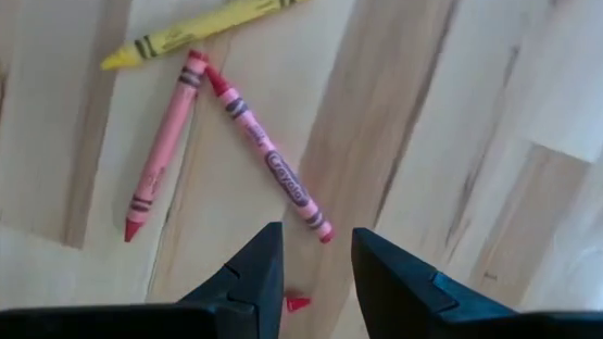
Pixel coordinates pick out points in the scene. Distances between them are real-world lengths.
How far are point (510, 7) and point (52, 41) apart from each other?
19.3 centimetres

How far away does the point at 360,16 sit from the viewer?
0.150 metres

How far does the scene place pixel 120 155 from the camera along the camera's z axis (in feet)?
0.518

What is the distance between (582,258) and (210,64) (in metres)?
0.203

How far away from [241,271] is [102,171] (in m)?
0.119

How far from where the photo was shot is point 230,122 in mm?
157

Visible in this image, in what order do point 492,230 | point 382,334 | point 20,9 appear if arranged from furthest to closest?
point 492,230
point 20,9
point 382,334

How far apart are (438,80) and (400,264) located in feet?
0.345

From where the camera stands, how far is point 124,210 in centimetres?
16.3

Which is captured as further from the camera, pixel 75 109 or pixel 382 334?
pixel 75 109

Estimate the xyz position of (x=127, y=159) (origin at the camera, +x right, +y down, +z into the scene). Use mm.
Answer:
(-79, -5, 158)

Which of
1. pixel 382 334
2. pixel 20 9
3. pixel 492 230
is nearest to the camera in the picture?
pixel 382 334

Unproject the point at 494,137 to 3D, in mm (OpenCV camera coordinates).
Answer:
(88, -15, 164)

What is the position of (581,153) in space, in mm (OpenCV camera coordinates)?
(131, -7, 167)

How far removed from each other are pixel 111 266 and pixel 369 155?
136 millimetres

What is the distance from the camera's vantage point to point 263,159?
15.9 cm

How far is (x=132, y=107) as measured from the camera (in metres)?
0.154

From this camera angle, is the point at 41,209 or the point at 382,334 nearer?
the point at 382,334

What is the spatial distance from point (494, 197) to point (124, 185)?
0.573ft

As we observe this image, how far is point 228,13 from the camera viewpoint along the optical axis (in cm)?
14.5

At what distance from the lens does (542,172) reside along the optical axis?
0.168 meters

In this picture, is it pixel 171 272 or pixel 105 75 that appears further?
pixel 171 272

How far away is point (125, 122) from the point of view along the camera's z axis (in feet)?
0.508
